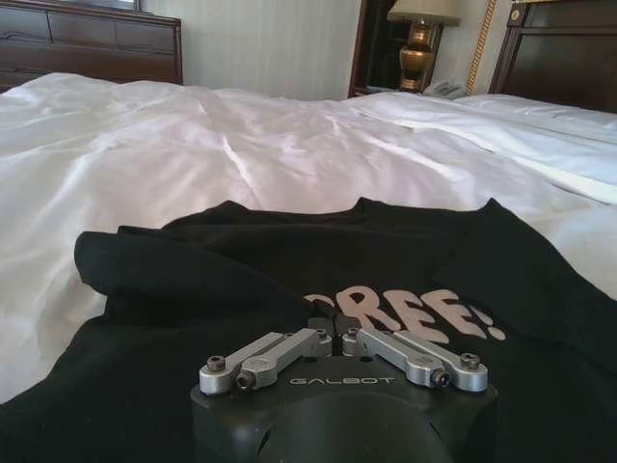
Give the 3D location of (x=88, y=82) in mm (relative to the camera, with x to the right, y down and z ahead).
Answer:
(-641, -446, 1088)

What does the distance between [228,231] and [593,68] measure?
6.154 ft

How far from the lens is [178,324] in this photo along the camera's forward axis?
26.2 cm

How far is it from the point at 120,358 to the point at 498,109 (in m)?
1.690

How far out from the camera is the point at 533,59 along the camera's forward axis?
5.898 ft

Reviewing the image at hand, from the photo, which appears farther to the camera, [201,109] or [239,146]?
[201,109]

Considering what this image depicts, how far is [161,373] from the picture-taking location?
0.687ft

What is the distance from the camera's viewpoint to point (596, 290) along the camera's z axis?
0.342m

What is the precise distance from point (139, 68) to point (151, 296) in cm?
264.7

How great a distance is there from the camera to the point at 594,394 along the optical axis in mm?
234

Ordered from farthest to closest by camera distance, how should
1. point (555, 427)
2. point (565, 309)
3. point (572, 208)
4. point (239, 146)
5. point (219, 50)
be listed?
point (219, 50), point (239, 146), point (572, 208), point (565, 309), point (555, 427)

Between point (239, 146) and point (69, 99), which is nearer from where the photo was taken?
point (239, 146)

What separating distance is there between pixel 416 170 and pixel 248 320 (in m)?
0.484

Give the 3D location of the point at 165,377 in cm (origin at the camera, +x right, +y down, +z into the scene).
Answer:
(-8.0, 7.8, 20.8)

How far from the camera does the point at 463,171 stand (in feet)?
2.191

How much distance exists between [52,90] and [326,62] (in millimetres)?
2784

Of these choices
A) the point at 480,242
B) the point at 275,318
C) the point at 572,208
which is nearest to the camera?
the point at 275,318

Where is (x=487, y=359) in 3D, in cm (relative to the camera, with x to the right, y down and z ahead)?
(11.7, 8.1, 24.9)

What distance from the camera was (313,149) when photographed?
27.46 inches

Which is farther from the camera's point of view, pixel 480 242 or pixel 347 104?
pixel 347 104

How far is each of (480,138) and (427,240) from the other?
60.3 centimetres

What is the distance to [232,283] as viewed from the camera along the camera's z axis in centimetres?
26.7

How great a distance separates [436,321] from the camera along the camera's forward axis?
0.900 feet
